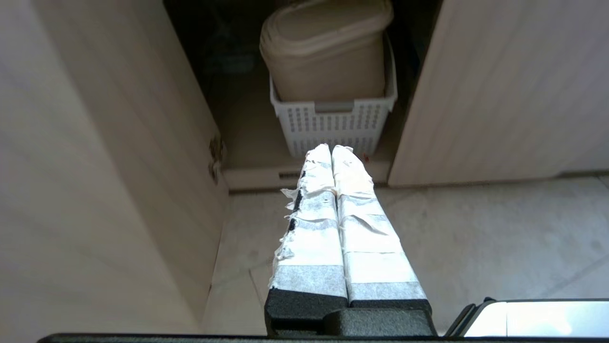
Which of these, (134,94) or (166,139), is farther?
(166,139)

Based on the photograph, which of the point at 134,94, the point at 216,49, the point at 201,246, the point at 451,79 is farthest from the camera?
the point at 216,49

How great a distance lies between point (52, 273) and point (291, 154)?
0.55 meters

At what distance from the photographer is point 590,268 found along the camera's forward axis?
66.5 centimetres

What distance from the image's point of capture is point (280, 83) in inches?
24.34

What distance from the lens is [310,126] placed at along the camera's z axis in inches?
26.55

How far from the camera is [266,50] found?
1.853ft

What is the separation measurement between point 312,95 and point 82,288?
486 millimetres

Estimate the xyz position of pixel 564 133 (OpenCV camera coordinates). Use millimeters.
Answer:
(514, -83, 600)

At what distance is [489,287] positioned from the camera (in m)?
0.66

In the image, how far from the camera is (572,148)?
64.4cm

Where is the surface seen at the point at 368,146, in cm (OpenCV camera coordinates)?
(15.3, -7.1, 74.8)

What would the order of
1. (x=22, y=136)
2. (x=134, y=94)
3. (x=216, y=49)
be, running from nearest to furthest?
(x=22, y=136) → (x=134, y=94) → (x=216, y=49)

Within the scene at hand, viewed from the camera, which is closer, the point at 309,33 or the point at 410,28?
the point at 309,33

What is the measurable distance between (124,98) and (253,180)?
1.337 ft

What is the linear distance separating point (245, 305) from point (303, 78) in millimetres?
499

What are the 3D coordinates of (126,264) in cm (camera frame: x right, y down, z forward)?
(-23.3, 11.7, 39.6)

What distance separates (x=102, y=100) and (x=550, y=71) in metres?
0.63

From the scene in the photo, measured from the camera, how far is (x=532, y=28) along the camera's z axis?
1.339ft

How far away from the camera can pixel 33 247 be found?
0.906ft

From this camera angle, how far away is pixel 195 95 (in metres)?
0.60

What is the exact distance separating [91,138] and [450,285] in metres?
0.71

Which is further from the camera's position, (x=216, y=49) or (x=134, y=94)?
(x=216, y=49)
